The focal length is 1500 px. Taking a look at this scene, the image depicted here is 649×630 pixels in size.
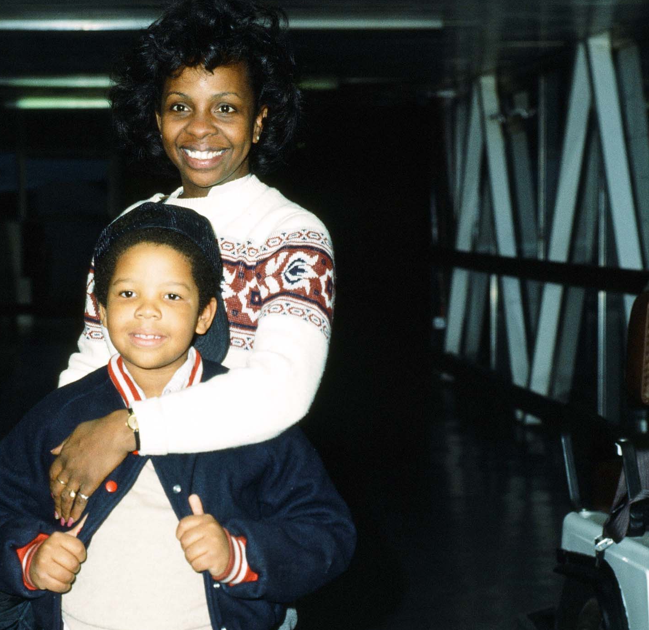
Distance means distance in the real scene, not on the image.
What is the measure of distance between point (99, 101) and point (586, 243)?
341 inches

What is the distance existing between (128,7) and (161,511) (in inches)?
329

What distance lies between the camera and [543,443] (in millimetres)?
11289

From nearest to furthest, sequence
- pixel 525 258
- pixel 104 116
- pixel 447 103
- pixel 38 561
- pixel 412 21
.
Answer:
pixel 38 561, pixel 412 21, pixel 525 258, pixel 447 103, pixel 104 116

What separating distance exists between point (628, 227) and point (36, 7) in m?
4.43

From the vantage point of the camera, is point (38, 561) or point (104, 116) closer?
point (38, 561)

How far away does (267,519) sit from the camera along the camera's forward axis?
86.3 inches

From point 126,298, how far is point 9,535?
0.39 meters

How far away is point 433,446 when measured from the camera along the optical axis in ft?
37.0

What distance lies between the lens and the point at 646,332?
3.79 m

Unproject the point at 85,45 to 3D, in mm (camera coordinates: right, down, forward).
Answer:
(-1965, -2203, 12479)

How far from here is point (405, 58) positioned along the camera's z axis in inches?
550

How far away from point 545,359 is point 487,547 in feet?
17.9

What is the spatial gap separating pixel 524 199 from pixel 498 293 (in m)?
1.04

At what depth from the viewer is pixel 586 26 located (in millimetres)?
11252

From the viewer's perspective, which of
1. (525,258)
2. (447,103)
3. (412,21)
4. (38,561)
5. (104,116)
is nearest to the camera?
(38,561)

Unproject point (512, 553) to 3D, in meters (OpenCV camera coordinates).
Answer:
(0.89, 1.14, 7.17)

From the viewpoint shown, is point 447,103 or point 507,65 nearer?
point 507,65

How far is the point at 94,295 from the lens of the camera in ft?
7.50

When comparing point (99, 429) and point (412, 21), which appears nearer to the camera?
point (99, 429)

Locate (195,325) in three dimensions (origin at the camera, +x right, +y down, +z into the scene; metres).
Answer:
(-0.19, 0.02, 2.20)

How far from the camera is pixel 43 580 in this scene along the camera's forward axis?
6.84 ft

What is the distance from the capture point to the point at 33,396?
12881 mm
